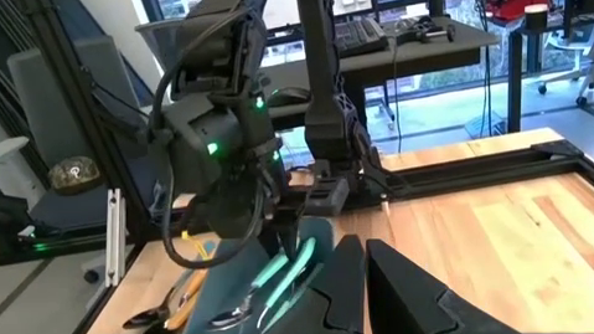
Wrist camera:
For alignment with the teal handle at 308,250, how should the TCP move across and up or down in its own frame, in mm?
left by 44 millimeters, down by 199 millimeters
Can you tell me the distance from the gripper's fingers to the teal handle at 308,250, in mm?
402 millimeters
